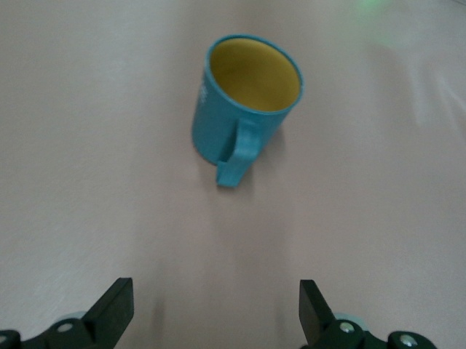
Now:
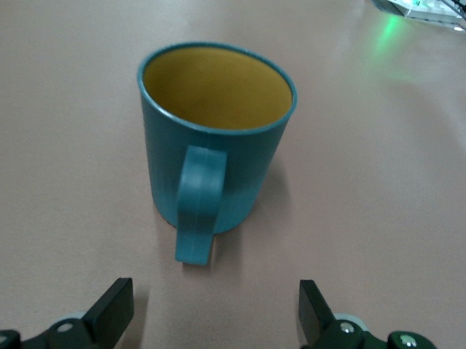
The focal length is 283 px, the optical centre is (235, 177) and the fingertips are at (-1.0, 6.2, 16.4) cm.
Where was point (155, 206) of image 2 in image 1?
[194, 145]
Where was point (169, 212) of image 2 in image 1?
[209, 152]
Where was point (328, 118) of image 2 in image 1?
[316, 79]
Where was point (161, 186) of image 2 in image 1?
[209, 139]
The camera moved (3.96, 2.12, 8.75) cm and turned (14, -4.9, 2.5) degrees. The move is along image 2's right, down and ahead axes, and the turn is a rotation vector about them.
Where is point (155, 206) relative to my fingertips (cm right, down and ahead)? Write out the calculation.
Same point in image 1: (194, 145)
Lens distortion: small
Corrected for the turn = (194, 145) rotated by (-14, 4.9, -2.5) degrees = (219, 216)
Parallax in x = 219 - 155 = 64 px
Pixels from centre = 219 - 235 = -16 px
Depth = (focal length * move right - pixels from centre * move ahead) / parallax = (283 * 3.96 - (-16) * 8.75) / 64 = (1120.68 - (-140)) / 64 = 1260.68 / 64 = 19.7 cm
Right of the camera = (x - centre x) * depth / focal length = (155 - 235) * 19.7 / 283 = -5.6 cm
Down from the camera = (y - centre y) * depth / focal length = (206 - 177) * 19.7 / 283 = 2.0 cm
Offset = (right, down, depth) - fingertips = (-5.6, 2.0, 19.7) - (-1.0, 6.2, 16.4) = (-4.6, -4.2, 3.3) cm
Is that point where the fingertips would close? no
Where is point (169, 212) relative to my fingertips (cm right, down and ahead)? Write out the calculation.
Same point in image 1: (209, 152)
Lens distortion: small
Corrected for the turn = (209, 152) rotated by (-14, 4.9, -2.5) degrees = (234, 222)
Parallax in x = 234 - 169 = 65 px
Pixels from centre = 234 - 235 = -1 px
Depth = (focal length * move right - pixels from centre * move ahead) / parallax = (283 * 3.96 - (-1) * 8.75) / 65 = (1120.68 - (-8.75)) / 65 = 1129.43 / 65 = 17.4 cm
Right of the camera = (x - centre x) * depth / focal length = (169 - 235) * 17.4 / 283 = -4.1 cm
Down from the camera = (y - centre y) * depth / focal length = (212 - 177) * 17.4 / 283 = 2.2 cm
Offset = (right, down, depth) - fingertips = (-4.1, 2.2, 17.4) - (-1.0, 6.2, 16.4) = (-3.1, -4.0, 1.0) cm
Is that point where the fingertips would close? no
